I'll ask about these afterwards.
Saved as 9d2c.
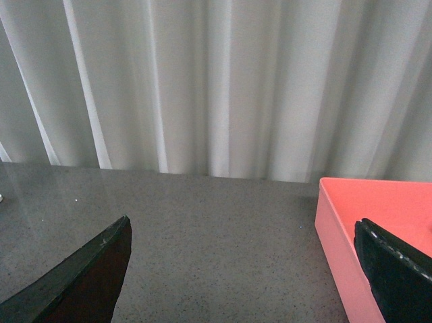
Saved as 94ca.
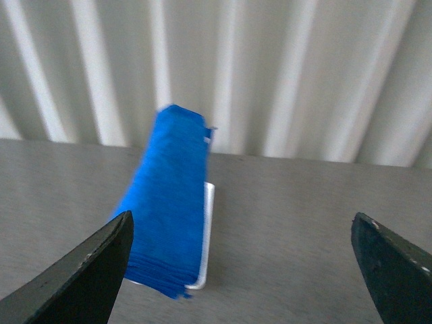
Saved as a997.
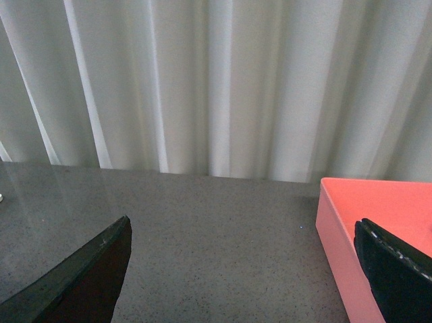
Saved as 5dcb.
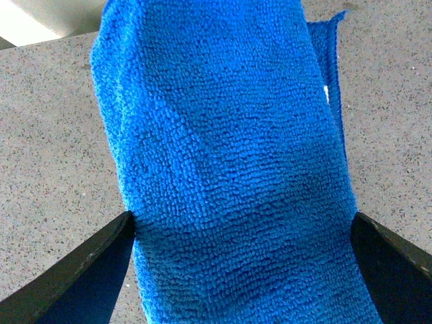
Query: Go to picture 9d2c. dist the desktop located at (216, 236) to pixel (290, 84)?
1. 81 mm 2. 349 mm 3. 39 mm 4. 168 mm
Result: 2.
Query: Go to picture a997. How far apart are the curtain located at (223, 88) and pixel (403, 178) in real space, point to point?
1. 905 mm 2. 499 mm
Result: 2.
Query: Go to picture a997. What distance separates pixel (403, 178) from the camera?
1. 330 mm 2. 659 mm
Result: 2.
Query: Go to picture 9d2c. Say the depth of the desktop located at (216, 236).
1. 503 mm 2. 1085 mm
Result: 1.
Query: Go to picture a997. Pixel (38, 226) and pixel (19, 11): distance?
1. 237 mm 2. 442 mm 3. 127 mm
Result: 2.
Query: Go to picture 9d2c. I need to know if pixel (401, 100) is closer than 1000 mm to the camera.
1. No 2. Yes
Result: 2.
